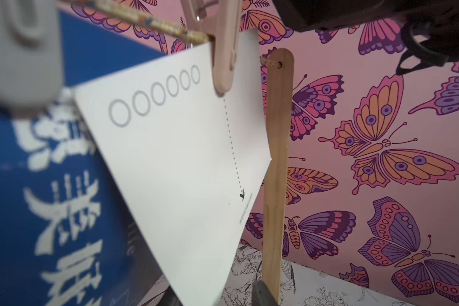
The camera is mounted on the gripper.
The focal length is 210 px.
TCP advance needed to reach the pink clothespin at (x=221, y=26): 0.046 m
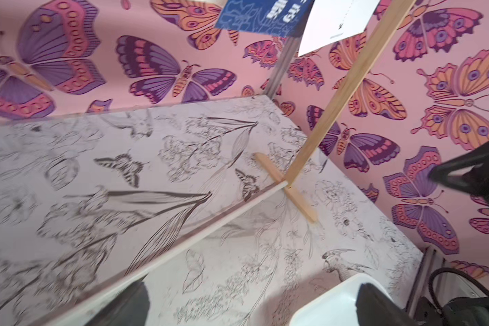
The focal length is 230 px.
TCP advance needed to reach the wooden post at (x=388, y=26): 0.328 m
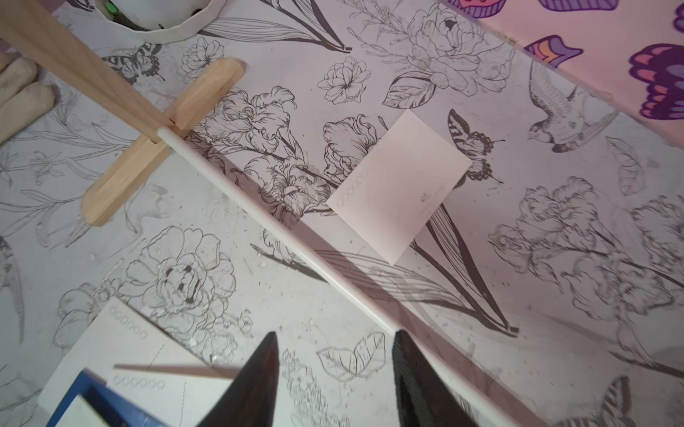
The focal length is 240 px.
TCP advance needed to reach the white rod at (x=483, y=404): 0.050 m
